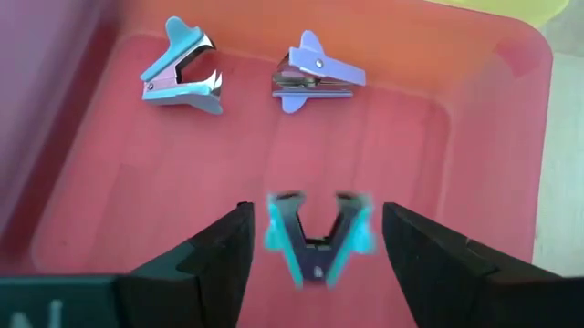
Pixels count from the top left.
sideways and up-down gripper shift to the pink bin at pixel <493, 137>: Right 9.0 cm, up 1.9 cm
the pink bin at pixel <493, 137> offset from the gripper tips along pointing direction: 4.8 cm
